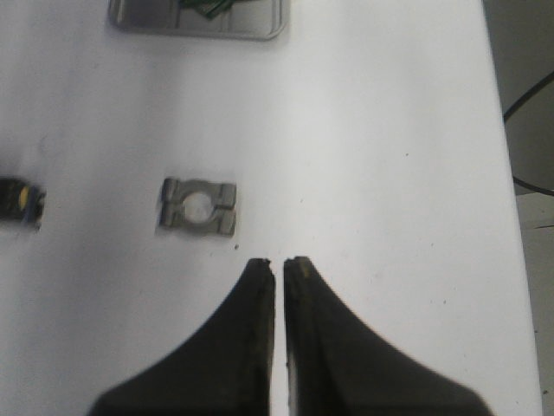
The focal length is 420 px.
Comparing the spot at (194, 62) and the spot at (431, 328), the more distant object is the spot at (194, 62).
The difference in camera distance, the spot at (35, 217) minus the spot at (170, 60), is -6 centimetres.
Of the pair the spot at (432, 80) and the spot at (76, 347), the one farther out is the spot at (432, 80).
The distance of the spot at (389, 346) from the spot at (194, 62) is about 32 centimetres.
